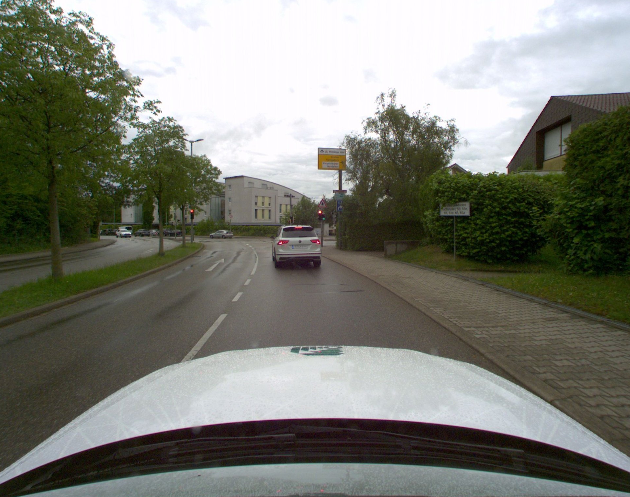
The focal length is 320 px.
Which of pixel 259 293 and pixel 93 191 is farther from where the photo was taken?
pixel 93 191

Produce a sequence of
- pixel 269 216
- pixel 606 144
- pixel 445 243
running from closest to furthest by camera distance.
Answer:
pixel 606 144, pixel 445 243, pixel 269 216

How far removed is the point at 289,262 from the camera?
1215 cm

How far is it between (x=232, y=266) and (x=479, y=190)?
31.5 ft

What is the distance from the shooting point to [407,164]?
18.7 m

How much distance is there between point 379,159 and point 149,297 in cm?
1455

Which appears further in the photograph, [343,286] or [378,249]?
[378,249]

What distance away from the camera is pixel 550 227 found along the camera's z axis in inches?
286

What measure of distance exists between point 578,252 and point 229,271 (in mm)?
9840

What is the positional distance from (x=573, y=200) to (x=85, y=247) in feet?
116

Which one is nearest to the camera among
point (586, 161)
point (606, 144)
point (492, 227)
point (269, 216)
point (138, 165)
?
point (606, 144)

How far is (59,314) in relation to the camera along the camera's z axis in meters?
5.97

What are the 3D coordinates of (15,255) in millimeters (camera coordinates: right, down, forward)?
(-18576, 387, 19613)

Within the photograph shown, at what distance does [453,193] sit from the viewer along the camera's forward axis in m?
10.2

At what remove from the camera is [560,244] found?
717 centimetres

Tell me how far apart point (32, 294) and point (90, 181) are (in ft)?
9.92

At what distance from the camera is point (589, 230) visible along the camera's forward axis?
629 centimetres

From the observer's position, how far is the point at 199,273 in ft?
36.5

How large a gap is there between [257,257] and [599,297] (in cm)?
1420

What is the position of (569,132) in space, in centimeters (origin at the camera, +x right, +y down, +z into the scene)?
(571, -257, 699)

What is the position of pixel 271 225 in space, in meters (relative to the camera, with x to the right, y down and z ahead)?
(-8.57, -4.61, 61.57)

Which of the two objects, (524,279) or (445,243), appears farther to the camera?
(445,243)

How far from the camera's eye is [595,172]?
619cm
